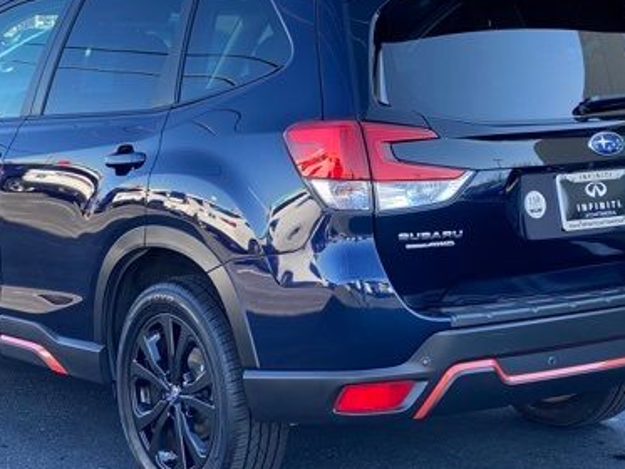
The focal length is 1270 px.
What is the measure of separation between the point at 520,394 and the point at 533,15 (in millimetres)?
1225

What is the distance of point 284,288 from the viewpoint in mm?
3764

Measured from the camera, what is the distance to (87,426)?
5.28 m

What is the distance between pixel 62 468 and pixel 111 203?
3.64 ft

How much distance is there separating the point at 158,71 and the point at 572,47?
56.1 inches

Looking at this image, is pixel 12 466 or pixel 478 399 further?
pixel 12 466

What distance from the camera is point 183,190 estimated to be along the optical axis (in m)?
4.03

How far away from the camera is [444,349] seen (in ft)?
12.1

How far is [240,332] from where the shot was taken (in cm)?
392

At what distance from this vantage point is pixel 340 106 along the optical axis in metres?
3.72

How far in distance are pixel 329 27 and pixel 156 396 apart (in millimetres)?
1437

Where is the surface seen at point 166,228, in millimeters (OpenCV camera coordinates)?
(-474, -19, 4110)

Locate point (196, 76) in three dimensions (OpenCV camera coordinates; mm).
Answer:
(-392, -536, 4267)

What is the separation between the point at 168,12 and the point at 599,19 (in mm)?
1507

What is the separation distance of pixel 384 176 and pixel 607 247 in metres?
0.83

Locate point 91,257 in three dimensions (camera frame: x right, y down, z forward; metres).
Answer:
(-0.78, 0.08, 4.48)

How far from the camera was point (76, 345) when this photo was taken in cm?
464

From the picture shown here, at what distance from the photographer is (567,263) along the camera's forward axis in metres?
3.93

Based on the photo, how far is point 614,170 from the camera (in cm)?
400

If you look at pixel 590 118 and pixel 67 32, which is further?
pixel 67 32

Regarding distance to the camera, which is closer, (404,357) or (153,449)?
(404,357)
